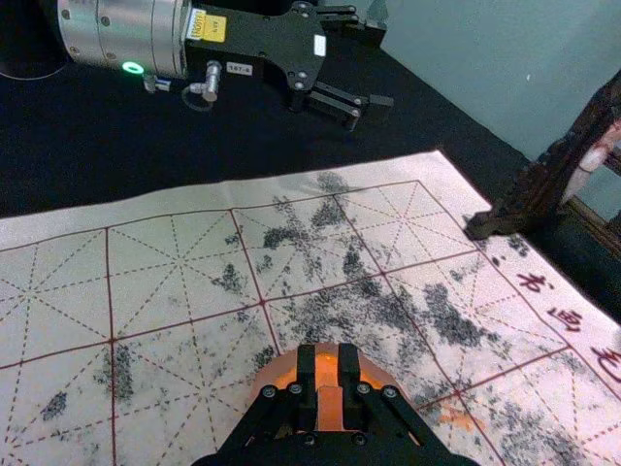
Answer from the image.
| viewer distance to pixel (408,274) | 30.2 centimeters |
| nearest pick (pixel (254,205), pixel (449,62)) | pixel (254,205) |
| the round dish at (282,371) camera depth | 22.1 centimeters |
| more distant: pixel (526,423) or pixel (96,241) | pixel (96,241) |
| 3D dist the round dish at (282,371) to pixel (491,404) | 13.1 centimeters |
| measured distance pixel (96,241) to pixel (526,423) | 31.8 centimeters |
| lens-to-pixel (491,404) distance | 23.4 centimeters |
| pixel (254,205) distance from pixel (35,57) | 18.5 centimeters |
